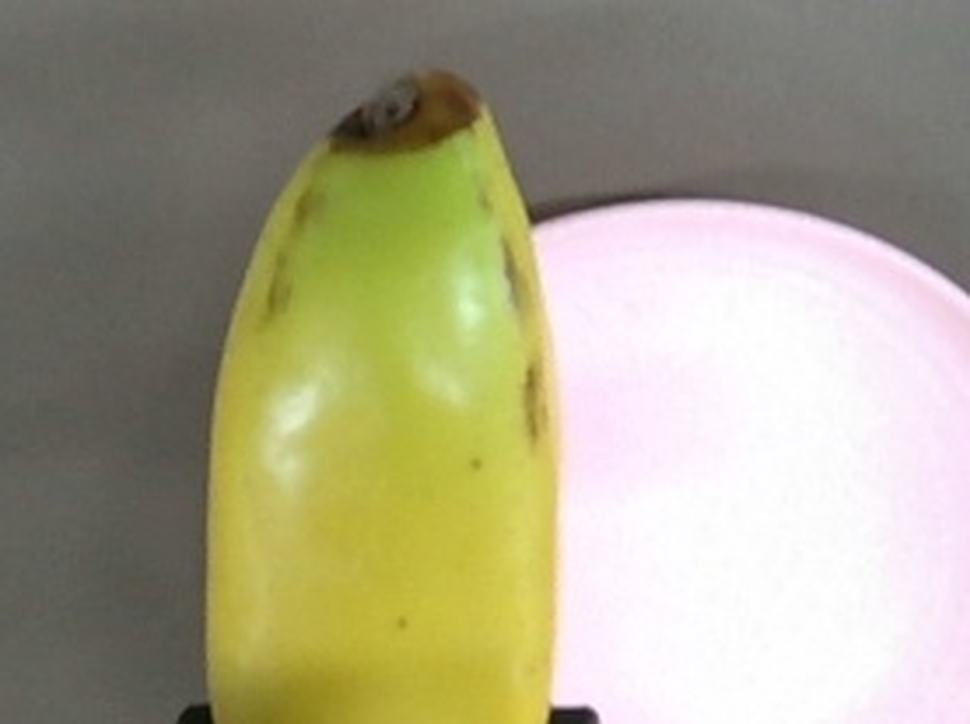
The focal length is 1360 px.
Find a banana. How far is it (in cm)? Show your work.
Location: (383, 596)
Endpoints: (208, 596), (555, 596)
Apparent size = 555 - 208 = 347 px
True size ≈ 3.4 cm
Distance = focal length · true size / apparent size = 1360 · 3.4 / 347 = 13.3 cm
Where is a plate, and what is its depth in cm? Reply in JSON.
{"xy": [821, 526], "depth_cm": 31.7}
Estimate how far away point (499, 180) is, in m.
0.13
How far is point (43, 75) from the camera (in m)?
0.29
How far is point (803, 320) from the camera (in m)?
0.30
